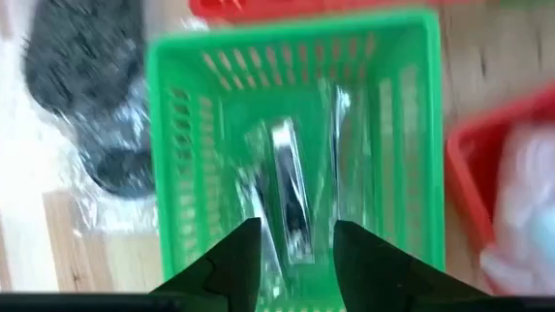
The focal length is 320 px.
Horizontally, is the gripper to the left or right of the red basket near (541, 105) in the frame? left
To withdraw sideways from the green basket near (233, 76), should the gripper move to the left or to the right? right
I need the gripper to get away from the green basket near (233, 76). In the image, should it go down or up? down
